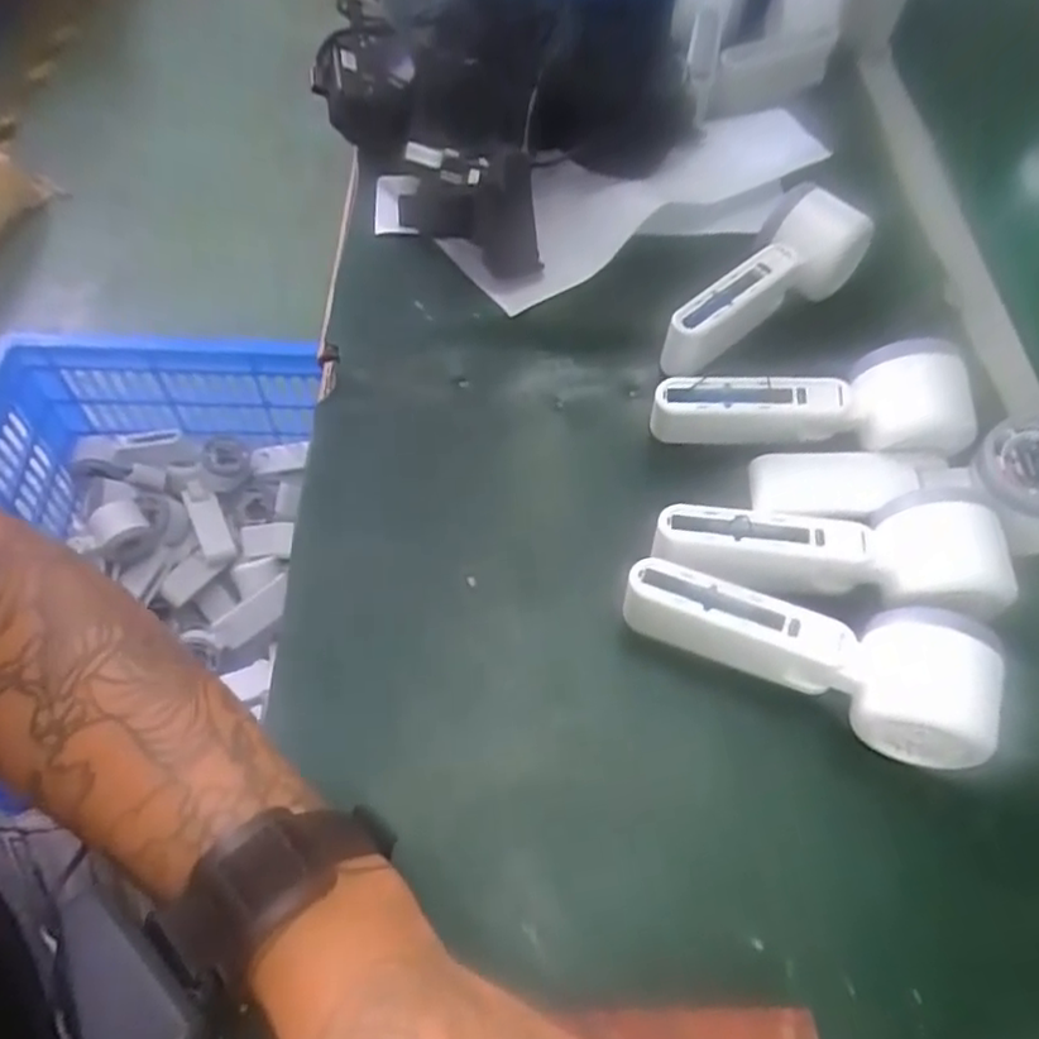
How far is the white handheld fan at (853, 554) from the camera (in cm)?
39.2
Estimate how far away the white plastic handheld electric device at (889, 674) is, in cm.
36.7
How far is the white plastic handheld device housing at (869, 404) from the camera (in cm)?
44.2
